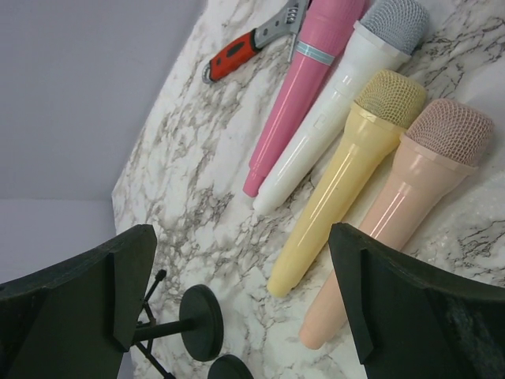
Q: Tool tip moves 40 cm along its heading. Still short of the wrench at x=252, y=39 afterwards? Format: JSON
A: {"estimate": false}
